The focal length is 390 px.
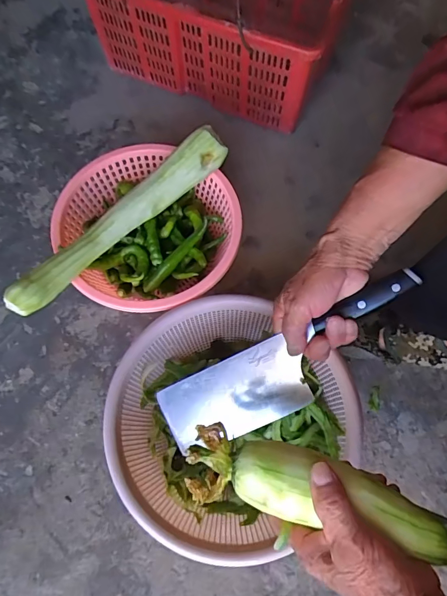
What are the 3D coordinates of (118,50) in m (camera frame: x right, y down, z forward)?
(-0.183, -0.430, 0.682)

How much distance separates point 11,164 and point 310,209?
0.502 metres

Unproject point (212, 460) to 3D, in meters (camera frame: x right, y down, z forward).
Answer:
(-0.009, 0.135, 0.324)

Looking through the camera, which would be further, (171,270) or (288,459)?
(171,270)

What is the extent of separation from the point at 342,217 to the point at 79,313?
38.9cm

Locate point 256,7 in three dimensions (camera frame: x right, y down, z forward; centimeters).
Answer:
(6.1, -53.8, 72.6)

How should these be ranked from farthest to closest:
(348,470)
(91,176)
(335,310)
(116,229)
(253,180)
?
1. (253,180)
2. (91,176)
3. (116,229)
4. (335,310)
5. (348,470)

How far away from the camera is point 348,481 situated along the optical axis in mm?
286

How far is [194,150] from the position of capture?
0.498m

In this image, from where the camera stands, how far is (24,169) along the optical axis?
2.136ft

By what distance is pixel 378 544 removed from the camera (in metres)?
0.259

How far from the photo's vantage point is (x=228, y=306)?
1.582ft

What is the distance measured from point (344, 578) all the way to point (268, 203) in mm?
498

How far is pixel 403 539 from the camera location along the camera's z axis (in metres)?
0.278

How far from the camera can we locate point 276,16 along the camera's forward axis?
738mm

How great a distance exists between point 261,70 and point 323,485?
0.552 metres

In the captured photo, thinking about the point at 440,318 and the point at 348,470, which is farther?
the point at 440,318

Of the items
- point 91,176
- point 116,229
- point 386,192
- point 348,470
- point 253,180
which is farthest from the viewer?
point 253,180

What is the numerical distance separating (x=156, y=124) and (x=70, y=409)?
19.66 inches

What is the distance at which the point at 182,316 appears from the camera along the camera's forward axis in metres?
0.474

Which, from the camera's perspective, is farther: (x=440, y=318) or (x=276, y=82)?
(x=276, y=82)

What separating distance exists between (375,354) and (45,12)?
2.961ft

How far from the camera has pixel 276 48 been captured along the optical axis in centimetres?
52.7
